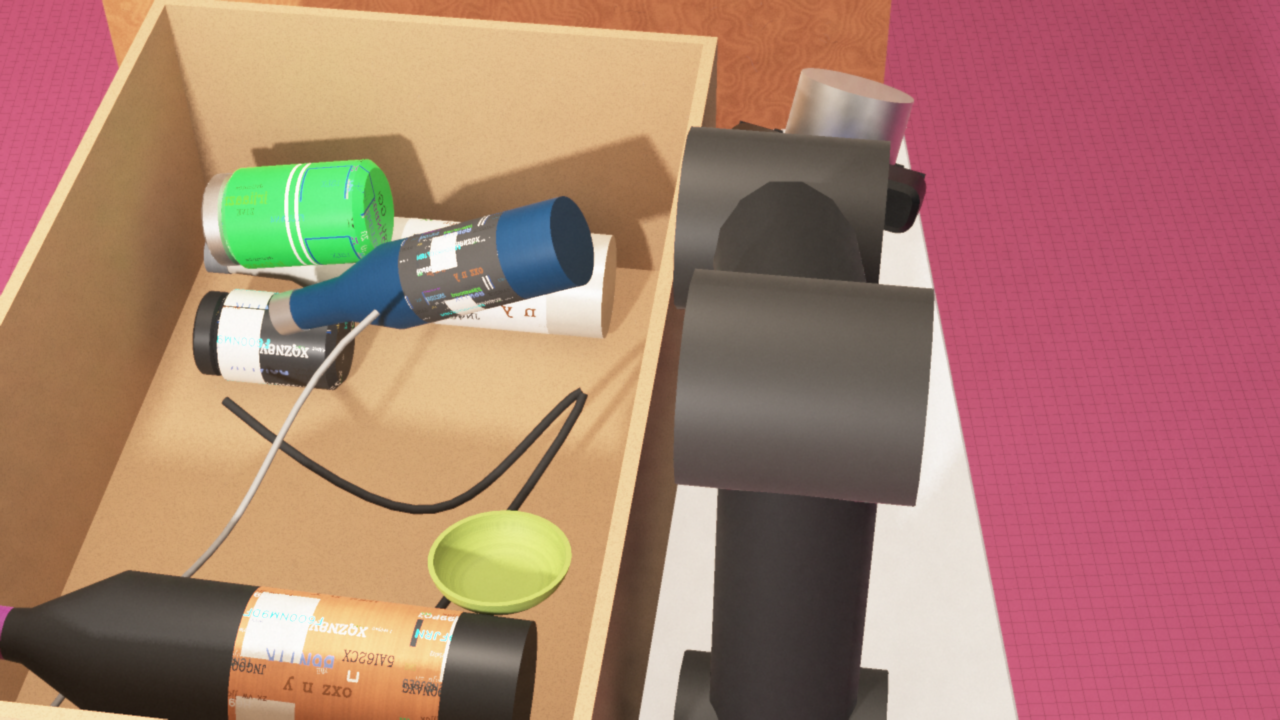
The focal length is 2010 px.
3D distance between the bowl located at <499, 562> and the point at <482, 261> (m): 0.22
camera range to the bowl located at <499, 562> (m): 1.17
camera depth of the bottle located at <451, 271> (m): 1.31
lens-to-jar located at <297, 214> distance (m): 1.39
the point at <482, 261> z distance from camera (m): 1.30
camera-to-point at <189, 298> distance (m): 1.52
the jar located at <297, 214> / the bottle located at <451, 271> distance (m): 0.15
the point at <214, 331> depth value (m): 1.42
